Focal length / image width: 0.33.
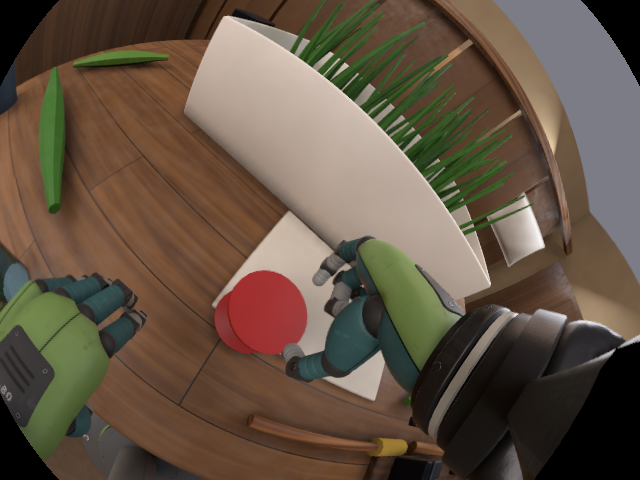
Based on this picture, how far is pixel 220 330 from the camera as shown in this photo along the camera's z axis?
257 millimetres

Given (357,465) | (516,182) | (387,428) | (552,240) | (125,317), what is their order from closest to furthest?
(125,317), (357,465), (387,428), (516,182), (552,240)

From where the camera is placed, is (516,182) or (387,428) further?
(516,182)

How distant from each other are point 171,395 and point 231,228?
28.9cm

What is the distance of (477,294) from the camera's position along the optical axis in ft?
6.81

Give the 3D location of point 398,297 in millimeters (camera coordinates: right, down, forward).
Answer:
(33, 24, 85)

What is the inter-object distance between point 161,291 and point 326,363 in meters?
0.26

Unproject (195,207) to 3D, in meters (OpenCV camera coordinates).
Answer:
(-0.218, -0.057, 0.327)

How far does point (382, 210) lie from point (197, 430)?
18.56 inches

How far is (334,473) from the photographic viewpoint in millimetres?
225

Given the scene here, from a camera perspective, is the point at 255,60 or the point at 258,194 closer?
the point at 255,60

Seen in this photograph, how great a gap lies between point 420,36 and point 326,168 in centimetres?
148.7

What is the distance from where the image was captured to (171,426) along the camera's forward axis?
0.15 m

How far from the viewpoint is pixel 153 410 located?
0.495ft

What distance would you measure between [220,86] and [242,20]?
6.63 inches

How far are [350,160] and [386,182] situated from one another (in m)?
0.07

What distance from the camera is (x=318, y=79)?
0.27m

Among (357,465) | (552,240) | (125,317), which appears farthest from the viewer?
(552,240)

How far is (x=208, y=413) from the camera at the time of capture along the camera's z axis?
19.5 centimetres

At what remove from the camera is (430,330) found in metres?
0.07

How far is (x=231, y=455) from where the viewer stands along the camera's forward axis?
0.17 metres

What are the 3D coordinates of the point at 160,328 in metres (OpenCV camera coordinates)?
(-0.215, 0.120, 0.215)

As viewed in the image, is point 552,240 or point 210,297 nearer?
point 210,297
